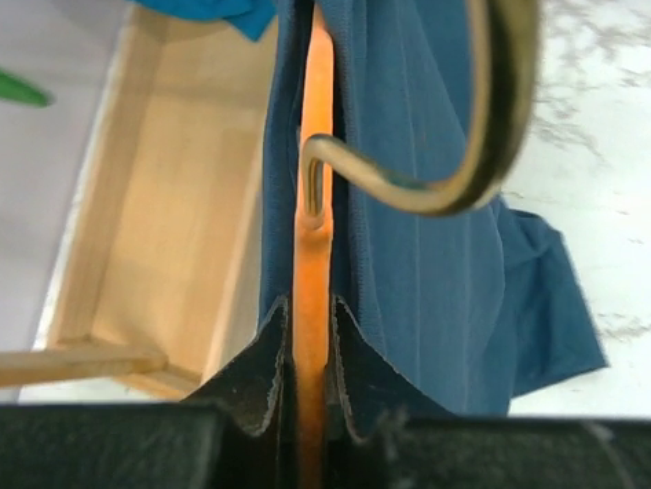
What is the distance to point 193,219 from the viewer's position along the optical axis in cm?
61.4

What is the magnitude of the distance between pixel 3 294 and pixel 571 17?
69.6 cm

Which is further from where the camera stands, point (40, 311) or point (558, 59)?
point (40, 311)

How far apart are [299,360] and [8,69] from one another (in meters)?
0.655

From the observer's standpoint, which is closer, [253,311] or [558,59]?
[558,59]

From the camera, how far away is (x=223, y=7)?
614 millimetres

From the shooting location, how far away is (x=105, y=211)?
2.104 feet

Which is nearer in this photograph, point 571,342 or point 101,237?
point 571,342

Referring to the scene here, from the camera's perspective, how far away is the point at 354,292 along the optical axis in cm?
15.7

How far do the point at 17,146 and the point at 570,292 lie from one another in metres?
0.616

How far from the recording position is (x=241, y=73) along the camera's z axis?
24.16 inches

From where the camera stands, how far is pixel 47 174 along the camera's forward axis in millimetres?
673

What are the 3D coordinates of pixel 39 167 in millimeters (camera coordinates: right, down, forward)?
(-356, -96, 660)

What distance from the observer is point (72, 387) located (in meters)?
0.659

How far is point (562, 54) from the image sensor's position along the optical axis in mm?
481

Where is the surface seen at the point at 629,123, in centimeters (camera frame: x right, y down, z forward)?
(25.6, -10.2, 45.2)

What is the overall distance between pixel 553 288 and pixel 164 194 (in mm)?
435

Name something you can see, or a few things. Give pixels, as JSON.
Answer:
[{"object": "hanger", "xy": [314, 139]}, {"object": "metal hook", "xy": [493, 98]}]
